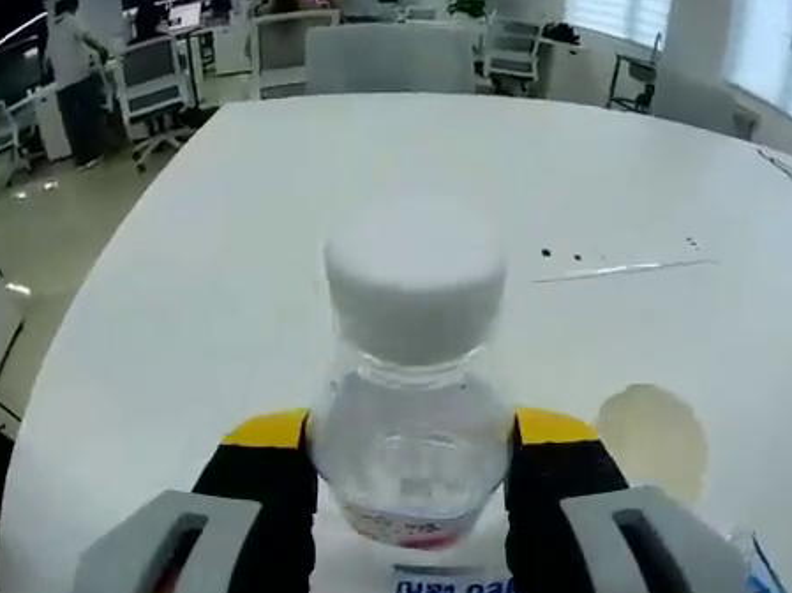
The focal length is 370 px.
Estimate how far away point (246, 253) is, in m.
0.329
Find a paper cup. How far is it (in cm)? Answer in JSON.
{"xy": [651, 438], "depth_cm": 12.2}
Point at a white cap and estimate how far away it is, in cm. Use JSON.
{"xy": [415, 297], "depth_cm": 5.4}
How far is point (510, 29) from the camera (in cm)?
270.8
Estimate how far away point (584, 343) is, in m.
0.261
